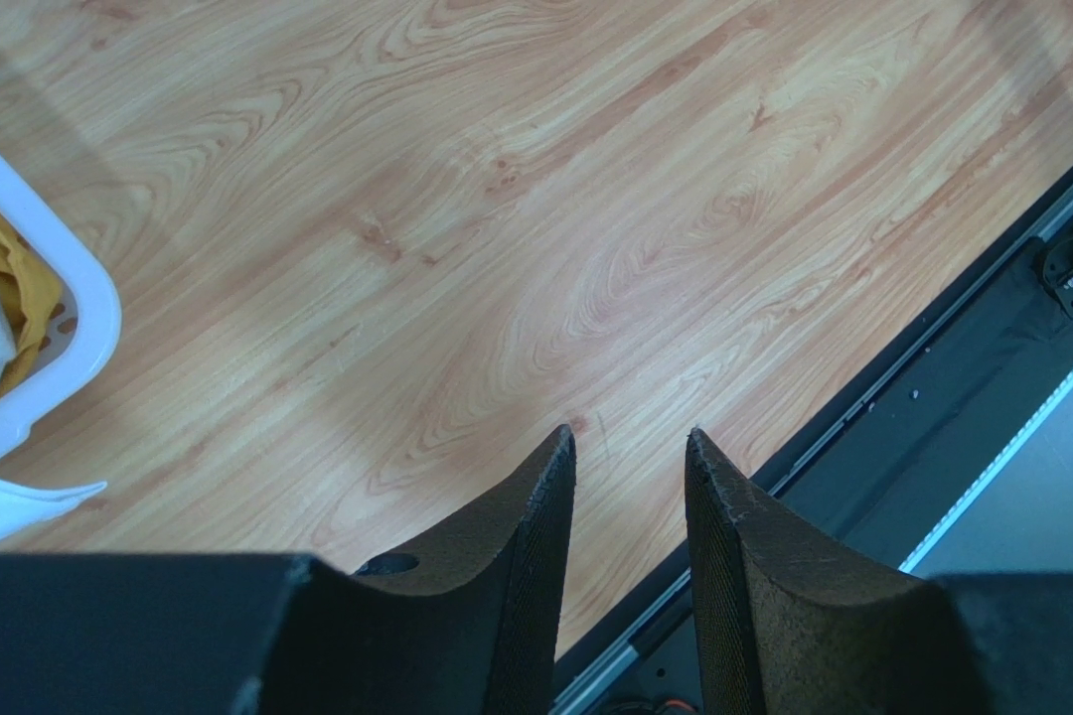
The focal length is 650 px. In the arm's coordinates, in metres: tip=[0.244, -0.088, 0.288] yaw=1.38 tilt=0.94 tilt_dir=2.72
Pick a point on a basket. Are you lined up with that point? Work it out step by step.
Basket: pixel (81, 336)
Going straight down, the gripper lands at: (502, 403)
Gap right in the image ≈ -0.181 m
Gap up in the image ≈ 0.031 m
Image right, in the arm's axes = (cos(yaw), sin(yaw)) = (cos(1.38), sin(1.38)) = (0.190, 0.982)
Image up, in the arm's axes = (-sin(yaw), cos(yaw)) = (-0.982, 0.190)
Move = gap right × image right + gap up × image up = -0.181 × (0.190, 0.982) + 0.031 × (-0.982, 0.190) = (-0.065, -0.172) m
Goal = tip + move = (0.244, -0.088) + (-0.065, -0.172) = (0.179, -0.260) m
Length of the move = √((-0.065)² + (-0.172)²) = 0.184 m
Lined up (within 0.02 m)? 0.184 ≥ 0.02, so no
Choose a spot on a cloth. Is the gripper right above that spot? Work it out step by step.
Cloth: pixel (29, 286)
Going straight down, the gripper lands at: (502, 403)
Gap right in the image ≈ -0.221 m
Gap up in the image ≈ 0.055 m
Image right, in the arm's axes = (cos(yaw), sin(yaw)) = (cos(1.38), sin(1.38)) = (0.190, 0.982)
Image up, in the arm's axes = (-sin(yaw), cos(yaw)) = (-0.982, 0.190)
Move = gap right × image right + gap up × image up = -0.221 × (0.190, 0.982) + 0.055 × (-0.982, 0.190) = (-0.096, -0.207) m
Goal = tip + move = (0.244, -0.088) + (-0.096, -0.207) = (0.148, -0.295) m
Length of the move = √((-0.096)² + (-0.207)²) = 0.228 m
Lined up (within 0.02 m)? 0.228 ≥ 0.02, so no
